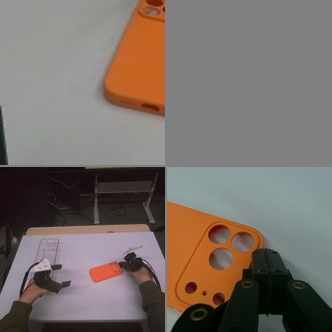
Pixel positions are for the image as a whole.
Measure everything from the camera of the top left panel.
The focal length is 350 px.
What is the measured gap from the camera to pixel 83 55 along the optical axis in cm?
29.7

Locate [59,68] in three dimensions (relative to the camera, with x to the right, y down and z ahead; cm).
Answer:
(-1.7, -1.1, 28.4)

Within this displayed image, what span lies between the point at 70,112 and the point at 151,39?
0.322 ft

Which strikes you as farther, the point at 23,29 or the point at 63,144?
the point at 23,29

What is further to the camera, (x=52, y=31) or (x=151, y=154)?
(x=52, y=31)

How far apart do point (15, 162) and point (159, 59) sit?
0.435ft

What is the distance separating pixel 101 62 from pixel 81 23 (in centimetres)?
5.9

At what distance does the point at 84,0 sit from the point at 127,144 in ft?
0.60

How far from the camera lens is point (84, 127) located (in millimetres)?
239

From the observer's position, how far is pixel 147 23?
31.3cm

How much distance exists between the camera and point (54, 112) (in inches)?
9.82

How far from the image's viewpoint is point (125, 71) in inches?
10.32

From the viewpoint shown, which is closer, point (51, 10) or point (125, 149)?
point (125, 149)

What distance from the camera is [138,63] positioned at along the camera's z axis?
0.27 meters

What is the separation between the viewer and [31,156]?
0.22m

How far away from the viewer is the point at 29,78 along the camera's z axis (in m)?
0.28

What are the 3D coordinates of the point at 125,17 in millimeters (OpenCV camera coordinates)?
(42, -64, 342)

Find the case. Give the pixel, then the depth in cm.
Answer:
(164, 59), 27.5 cm
